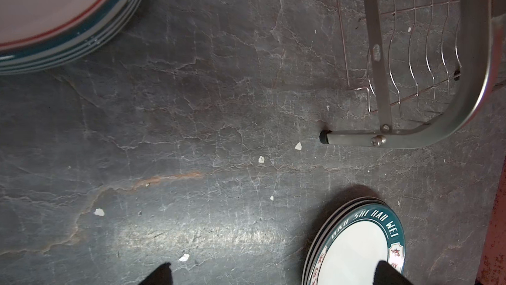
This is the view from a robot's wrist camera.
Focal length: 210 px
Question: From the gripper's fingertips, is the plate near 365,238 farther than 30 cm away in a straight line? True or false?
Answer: False

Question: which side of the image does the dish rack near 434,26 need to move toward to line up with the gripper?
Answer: left

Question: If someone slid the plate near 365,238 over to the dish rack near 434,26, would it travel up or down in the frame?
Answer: up

